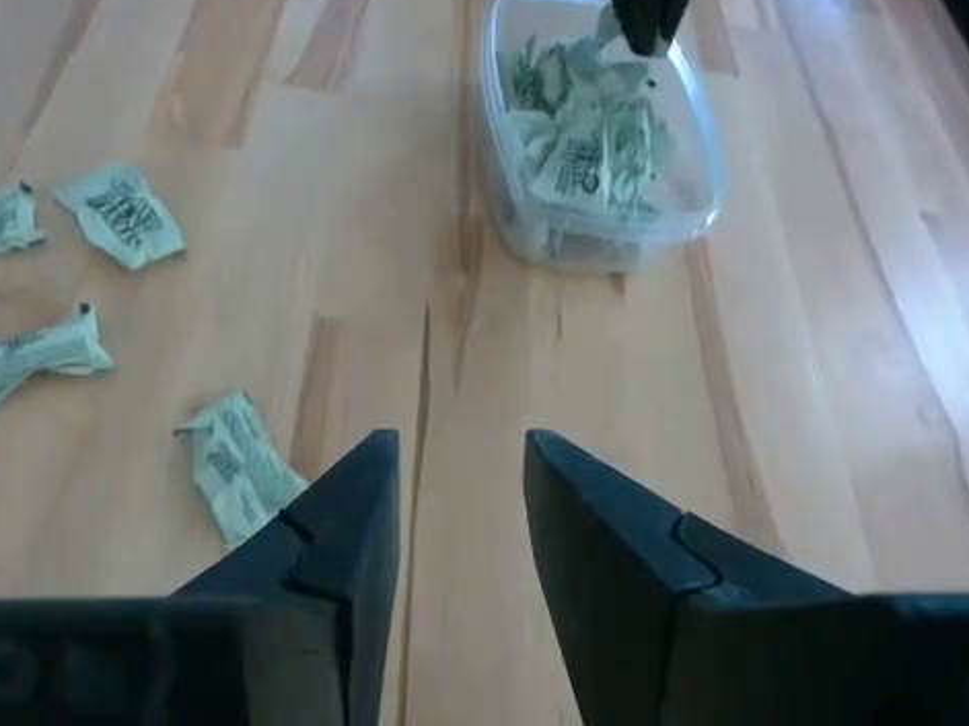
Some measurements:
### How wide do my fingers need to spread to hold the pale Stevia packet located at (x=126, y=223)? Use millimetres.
Approx. 31 millimeters.

